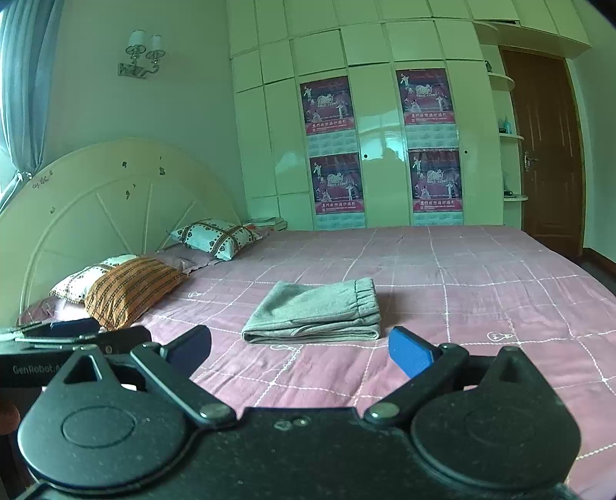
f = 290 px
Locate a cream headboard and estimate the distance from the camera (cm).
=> (x=107, y=207), 113.7 centimetres
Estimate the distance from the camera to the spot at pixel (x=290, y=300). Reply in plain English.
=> Close to 72.4 centimetres.
